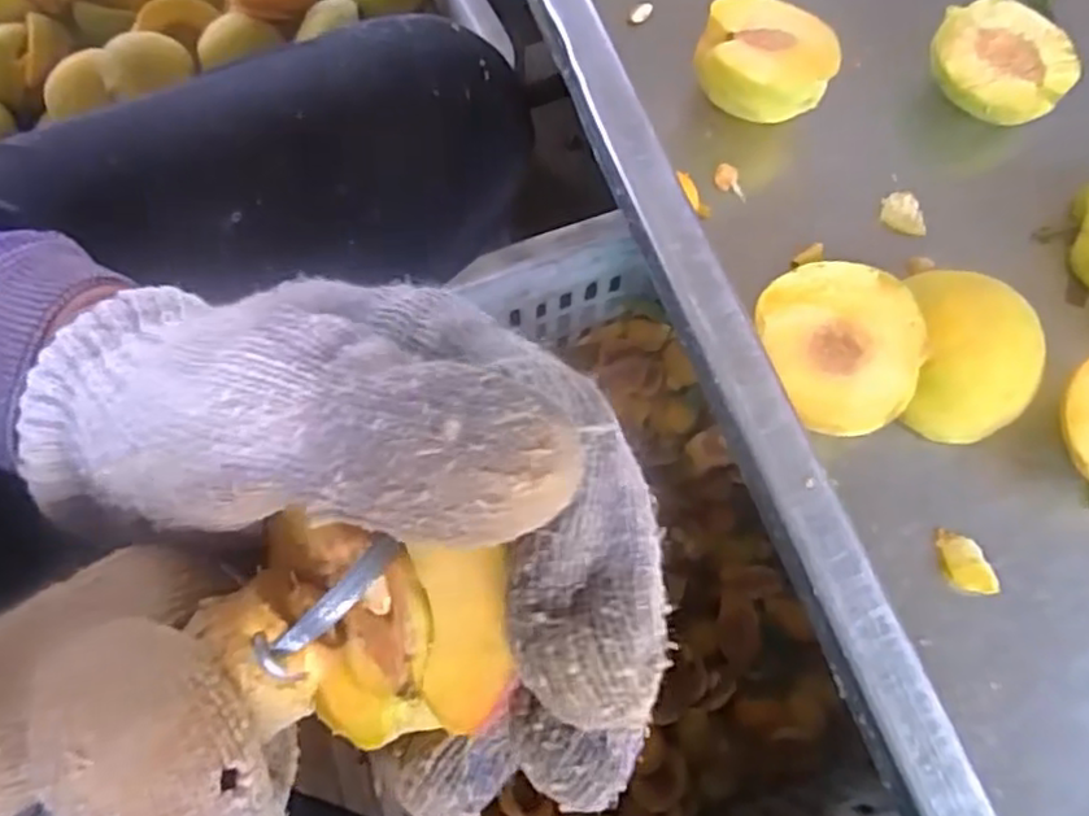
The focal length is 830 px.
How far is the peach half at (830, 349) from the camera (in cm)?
31.5
